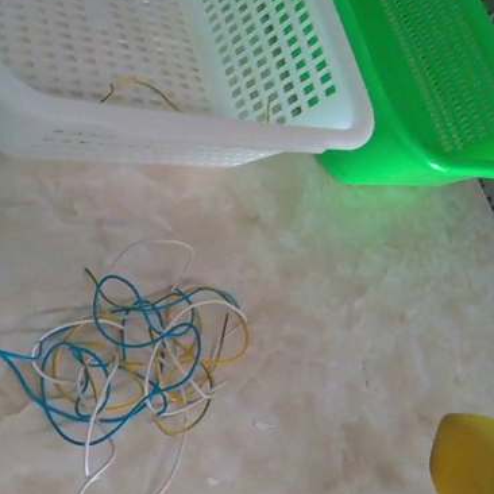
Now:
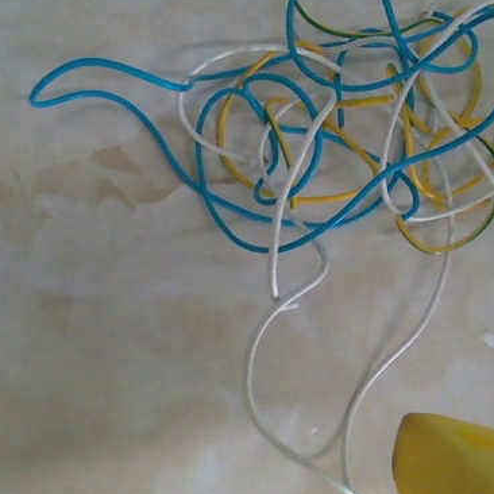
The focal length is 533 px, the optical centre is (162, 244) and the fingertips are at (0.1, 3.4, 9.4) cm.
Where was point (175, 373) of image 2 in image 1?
out of view
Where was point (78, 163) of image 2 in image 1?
out of view
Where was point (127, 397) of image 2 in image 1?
out of view
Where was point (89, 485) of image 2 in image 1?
out of view
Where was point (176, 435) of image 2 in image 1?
out of view
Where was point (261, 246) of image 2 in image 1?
[79, 441]
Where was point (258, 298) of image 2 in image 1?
[78, 471]
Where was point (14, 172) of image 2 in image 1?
out of view
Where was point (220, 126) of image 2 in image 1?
[55, 364]
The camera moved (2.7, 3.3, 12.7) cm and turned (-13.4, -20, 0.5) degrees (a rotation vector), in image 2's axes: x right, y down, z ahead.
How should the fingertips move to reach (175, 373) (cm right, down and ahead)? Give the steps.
In image 1: out of view, so can't triangulate
Estimated depth: about 15.8 cm
Right of the camera = (x - centre x) * depth / focal length = (175 - 162) * 15.8 / 533 = 0.4 cm
Down from the camera = (y - centre y) * depth / focal length = (373 - 244) * 15.8 / 533 = 3.8 cm
Offset = (right, down, depth) - fingertips = (0.4, 3.8, 15.8) - (0.1, 3.4, 9.4) = (0.3, 0.4, 6.4) cm
Between the fingers? no
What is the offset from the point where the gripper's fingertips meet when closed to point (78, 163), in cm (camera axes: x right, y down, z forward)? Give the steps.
In image 1: out of view, so can't triangulate
Estimated depth: about 16.3 cm
Right of the camera = (x - centre x) * depth / focal length = (78 - 162) * 16.3 / 533 = -2.6 cm
Down from the camera = (y - centre y) * depth / focal length = (163 - 244) * 16.3 / 533 = -2.5 cm
Offset = (right, down, depth) - fingertips = (-2.6, -2.5, 16.3) - (0.1, 3.4, 9.4) = (-2.7, -5.9, 6.9) cm
Between the fingers? no
